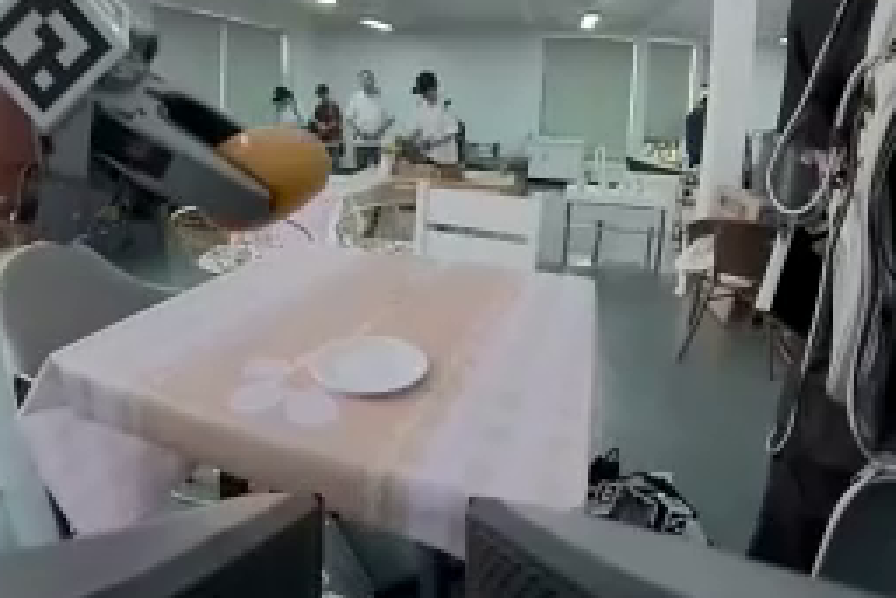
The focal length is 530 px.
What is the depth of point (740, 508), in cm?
132.4
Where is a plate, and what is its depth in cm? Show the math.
Position in the image: (369, 361)
Endpoints: (306, 367), (432, 367)
Span in pixels = 432 - 306 = 126 px
Real span ~ 16.3 cm
Distance = focal length * real span / span in pixels = 530 * 16.3 / 126 = 68.6 cm
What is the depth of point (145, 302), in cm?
122.0
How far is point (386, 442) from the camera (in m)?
0.529
